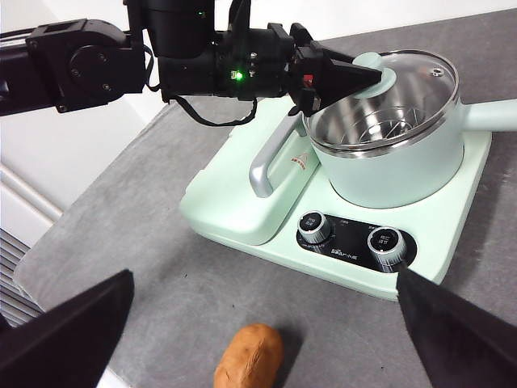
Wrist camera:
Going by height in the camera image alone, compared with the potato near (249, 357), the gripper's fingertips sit higher.
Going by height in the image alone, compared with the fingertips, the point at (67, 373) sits lower.
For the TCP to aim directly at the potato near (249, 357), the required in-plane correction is 1.6 cm to the left and 21.2 cm down.
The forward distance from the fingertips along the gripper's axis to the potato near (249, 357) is 17.5 cm.
